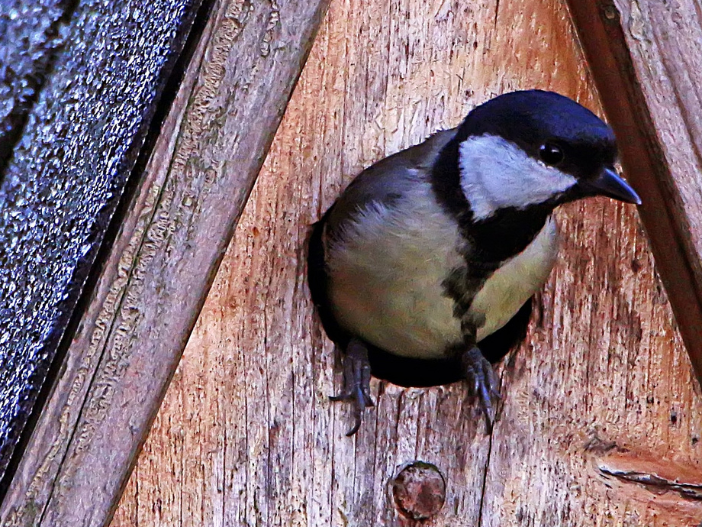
**Distance of the great tit bird from the lens?**
Roughly 34.6 centimeters

